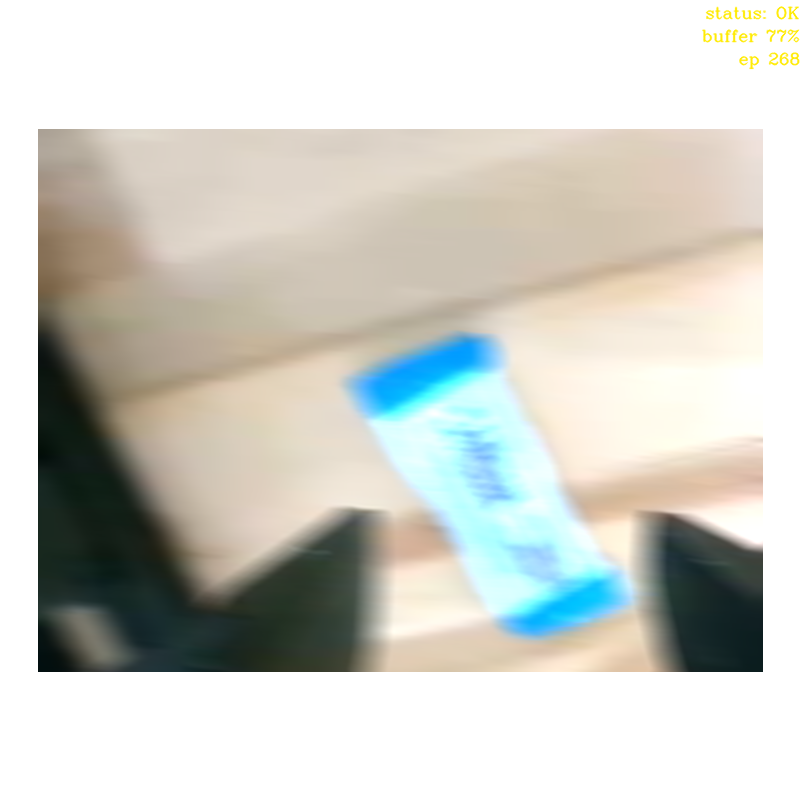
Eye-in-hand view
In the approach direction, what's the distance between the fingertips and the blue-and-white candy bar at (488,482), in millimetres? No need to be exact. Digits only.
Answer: 81
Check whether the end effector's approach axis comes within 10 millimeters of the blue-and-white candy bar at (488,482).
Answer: No
